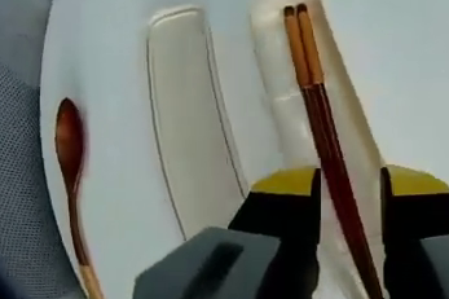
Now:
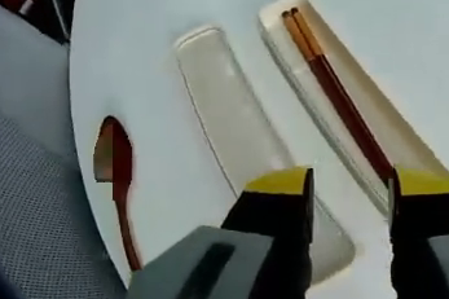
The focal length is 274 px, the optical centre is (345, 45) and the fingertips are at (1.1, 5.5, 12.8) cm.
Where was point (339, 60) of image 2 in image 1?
[338, 88]
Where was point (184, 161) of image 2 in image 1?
[134, 171]
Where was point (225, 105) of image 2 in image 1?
[188, 116]
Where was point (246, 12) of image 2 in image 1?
out of view
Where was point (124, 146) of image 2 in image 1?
[77, 139]
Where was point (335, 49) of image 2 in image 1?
[337, 74]
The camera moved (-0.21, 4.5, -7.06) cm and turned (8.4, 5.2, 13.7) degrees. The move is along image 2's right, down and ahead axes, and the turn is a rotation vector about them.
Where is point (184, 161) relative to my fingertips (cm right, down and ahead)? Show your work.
Match in image 1: (134, 171)
Lens distortion: too large to triangulate
Depth by eye: about 17.4 cm
Right of the camera: about -12.7 cm
Down from the camera: about 9.1 cm
Offset = (right, down, depth) - fingertips = (-12.7, 9.1, 17.4) - (1.1, 5.5, 12.8) = (-13.8, 3.6, 4.6) cm
Between the fingers? no
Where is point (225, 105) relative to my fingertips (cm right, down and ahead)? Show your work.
Match in image 1: (188, 116)
Lens distortion: too large to triangulate
Depth by eye: about 20.8 cm
Right of the camera: about -9.9 cm
Down from the camera: about 5.0 cm
Offset = (right, down, depth) - fingertips = (-9.9, 5.0, 20.8) - (1.1, 5.5, 12.8) = (-11.0, -0.5, 8.0) cm
Between the fingers? no
